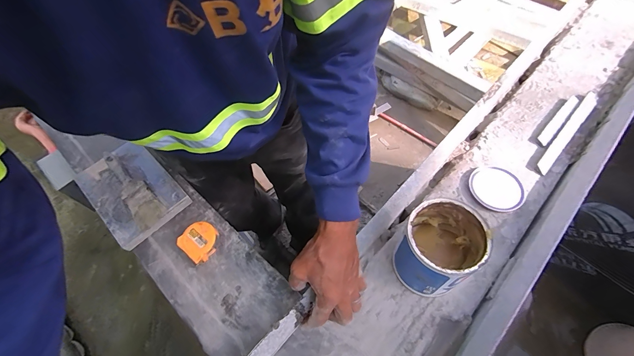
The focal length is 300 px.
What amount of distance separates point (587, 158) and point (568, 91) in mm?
189

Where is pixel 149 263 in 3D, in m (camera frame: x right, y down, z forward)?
(-0.279, 0.142, 0.504)

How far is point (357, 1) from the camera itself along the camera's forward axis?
287mm

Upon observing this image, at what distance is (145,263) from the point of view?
50.8 centimetres

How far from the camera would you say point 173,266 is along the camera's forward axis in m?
0.500

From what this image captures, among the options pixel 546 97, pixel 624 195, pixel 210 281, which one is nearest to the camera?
pixel 210 281

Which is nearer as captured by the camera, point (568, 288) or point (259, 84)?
point (259, 84)

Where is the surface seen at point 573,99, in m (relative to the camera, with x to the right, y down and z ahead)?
(0.538, -0.165, 0.634)

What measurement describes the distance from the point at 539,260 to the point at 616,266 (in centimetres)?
125.2

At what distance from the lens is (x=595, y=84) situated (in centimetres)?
66.4

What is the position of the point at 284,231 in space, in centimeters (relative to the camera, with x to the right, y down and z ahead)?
(-13.8, 22.8, 128.0)

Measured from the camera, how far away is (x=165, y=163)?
0.593 meters

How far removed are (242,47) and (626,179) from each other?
1300 millimetres

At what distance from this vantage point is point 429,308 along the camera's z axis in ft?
1.461

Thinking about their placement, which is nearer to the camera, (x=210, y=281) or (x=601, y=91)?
(x=210, y=281)

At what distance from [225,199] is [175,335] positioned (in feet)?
3.956

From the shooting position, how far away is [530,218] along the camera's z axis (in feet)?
1.681

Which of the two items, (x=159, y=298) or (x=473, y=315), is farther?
(x=159, y=298)

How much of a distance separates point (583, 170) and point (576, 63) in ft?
1.094

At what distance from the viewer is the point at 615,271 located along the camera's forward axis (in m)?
1.269

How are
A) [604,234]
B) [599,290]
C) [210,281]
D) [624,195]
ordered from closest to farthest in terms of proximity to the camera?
[210,281], [624,195], [604,234], [599,290]

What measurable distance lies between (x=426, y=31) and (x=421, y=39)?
504 millimetres

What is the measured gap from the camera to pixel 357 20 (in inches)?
11.47
